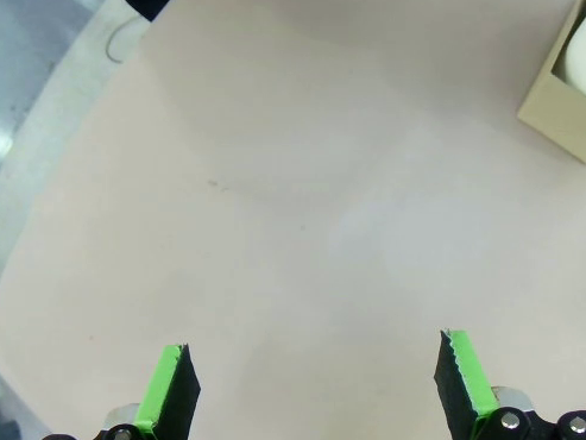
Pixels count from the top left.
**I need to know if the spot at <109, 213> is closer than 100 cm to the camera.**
yes

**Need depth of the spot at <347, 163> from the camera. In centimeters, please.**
36.9 cm

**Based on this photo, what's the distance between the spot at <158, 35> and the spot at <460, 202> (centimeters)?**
34.9 cm

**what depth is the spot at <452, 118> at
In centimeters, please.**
35.9 cm

